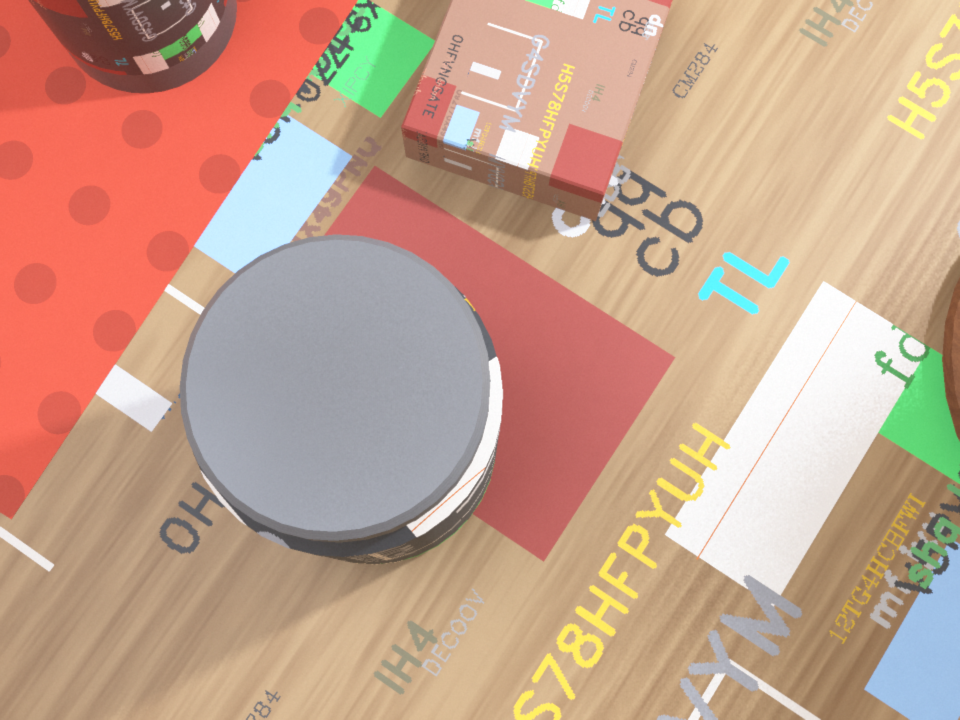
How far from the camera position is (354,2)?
41.7 centimetres

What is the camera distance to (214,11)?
1.283 feet

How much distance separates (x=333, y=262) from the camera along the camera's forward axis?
276 mm

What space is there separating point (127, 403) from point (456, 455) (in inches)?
6.59

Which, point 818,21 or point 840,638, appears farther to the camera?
point 818,21

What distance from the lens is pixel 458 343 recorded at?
10.70 inches

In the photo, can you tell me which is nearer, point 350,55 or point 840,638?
point 840,638

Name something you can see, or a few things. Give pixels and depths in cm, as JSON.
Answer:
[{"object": "jar", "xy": [343, 400], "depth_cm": 26.9}]

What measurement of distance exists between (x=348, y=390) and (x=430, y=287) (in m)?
0.032

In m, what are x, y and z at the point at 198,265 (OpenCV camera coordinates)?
(-0.099, -0.033, 0.397)

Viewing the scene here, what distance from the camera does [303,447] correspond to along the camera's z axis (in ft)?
0.875

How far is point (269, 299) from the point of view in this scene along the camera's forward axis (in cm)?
27.4

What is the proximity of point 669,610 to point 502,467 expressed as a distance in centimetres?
7.3

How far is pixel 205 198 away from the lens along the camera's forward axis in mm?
402

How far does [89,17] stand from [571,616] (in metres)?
0.247

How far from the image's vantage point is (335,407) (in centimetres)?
26.8

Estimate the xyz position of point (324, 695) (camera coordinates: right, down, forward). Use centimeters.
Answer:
(-5.1, 11.0, 36.8)
